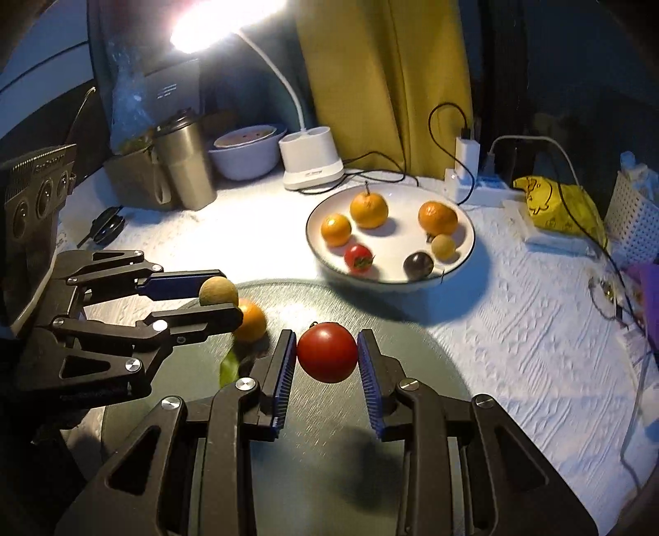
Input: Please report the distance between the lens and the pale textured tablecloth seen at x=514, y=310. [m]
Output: 0.182 m.
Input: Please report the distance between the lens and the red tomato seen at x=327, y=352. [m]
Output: 0.109 m.
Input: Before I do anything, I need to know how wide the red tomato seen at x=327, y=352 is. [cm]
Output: 3.0 cm.
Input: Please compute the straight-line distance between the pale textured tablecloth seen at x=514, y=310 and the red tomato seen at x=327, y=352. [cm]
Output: 18.5 cm.
